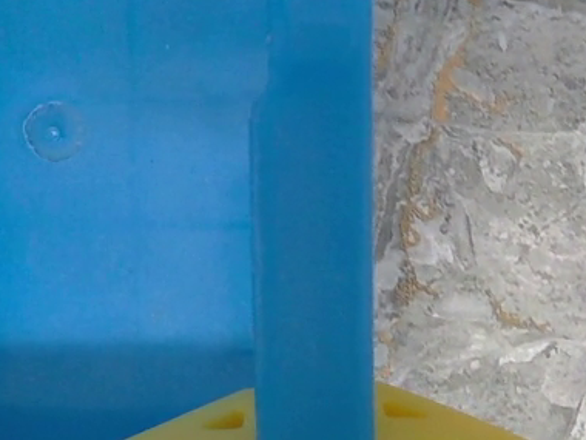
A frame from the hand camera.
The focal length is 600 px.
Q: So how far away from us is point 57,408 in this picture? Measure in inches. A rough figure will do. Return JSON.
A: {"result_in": 7}
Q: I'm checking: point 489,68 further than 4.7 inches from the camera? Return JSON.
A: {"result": true}
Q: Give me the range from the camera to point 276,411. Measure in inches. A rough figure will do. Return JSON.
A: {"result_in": 2}
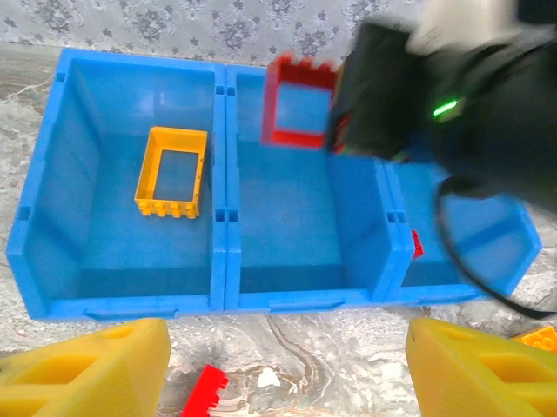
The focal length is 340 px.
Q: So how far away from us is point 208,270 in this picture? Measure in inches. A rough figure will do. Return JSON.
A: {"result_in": 14}
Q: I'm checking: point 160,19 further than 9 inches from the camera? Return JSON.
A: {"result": true}
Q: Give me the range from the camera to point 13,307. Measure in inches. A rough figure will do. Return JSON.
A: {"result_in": 12}
